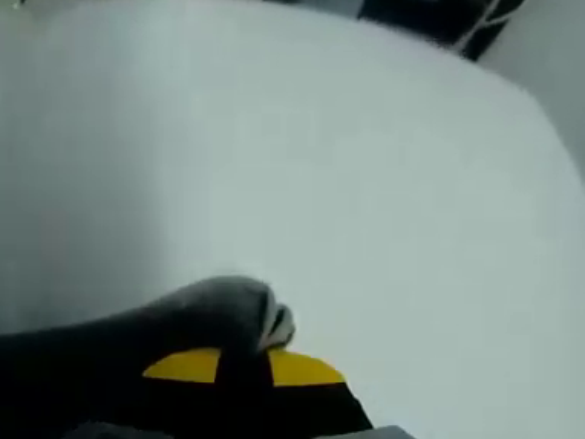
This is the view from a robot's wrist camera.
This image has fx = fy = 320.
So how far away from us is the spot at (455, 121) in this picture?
29.3 centimetres
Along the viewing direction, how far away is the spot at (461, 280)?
19.4 centimetres
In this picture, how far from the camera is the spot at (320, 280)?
15.5 centimetres
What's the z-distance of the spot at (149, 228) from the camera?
13.3 centimetres
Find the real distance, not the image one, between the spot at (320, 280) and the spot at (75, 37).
22.8 centimetres
